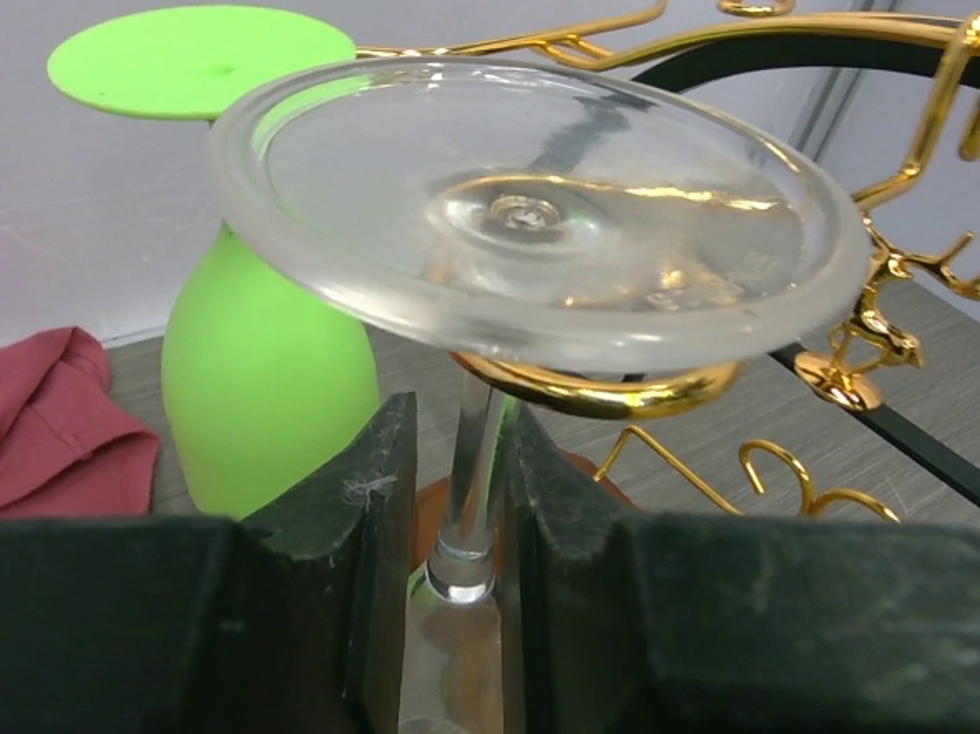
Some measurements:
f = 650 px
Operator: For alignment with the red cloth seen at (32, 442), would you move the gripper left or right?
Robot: left
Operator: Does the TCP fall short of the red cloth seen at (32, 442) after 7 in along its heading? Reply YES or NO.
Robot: NO
